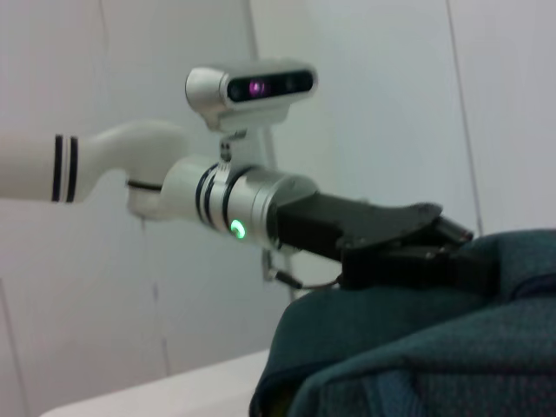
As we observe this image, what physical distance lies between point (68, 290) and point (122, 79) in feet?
1.888

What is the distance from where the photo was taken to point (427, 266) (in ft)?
0.949

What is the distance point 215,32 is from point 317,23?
506 mm

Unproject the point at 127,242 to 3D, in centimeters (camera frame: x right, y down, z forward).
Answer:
(-42.4, 8.6, 142.6)

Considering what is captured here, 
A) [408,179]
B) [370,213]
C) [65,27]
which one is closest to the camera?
[370,213]

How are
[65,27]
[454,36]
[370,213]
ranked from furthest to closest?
1. [65,27]
2. [454,36]
3. [370,213]

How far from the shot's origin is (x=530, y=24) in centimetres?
56.4

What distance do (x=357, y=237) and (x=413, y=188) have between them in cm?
52.1

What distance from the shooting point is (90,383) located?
143.5 centimetres

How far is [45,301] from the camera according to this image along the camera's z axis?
139.3cm

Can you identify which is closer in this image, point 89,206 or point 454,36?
point 454,36

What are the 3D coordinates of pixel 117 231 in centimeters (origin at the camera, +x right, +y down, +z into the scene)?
(-44.7, 5.5, 141.8)

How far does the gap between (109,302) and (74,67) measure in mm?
623

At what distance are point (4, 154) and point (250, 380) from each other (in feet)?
1.322

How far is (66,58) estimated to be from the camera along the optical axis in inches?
53.32

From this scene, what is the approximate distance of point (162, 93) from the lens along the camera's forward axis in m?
1.413

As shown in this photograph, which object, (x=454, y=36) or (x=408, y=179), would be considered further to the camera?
(x=408, y=179)

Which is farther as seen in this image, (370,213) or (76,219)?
(76,219)

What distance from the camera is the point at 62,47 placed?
53.17 inches

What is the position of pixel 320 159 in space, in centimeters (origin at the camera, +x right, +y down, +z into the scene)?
(7.7, -11.0, 111.8)

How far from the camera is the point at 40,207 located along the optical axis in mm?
1371

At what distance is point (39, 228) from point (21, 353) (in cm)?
33.3

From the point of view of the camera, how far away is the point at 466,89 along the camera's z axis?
67.1 centimetres
